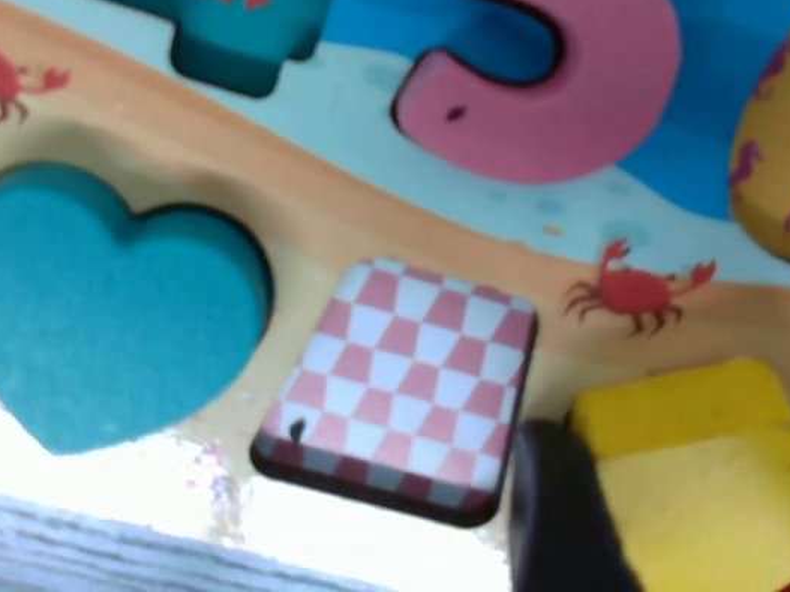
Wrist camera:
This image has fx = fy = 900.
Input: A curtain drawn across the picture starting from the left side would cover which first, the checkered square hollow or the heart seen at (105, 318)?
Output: the heart
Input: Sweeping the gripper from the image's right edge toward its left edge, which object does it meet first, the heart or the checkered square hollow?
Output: the checkered square hollow
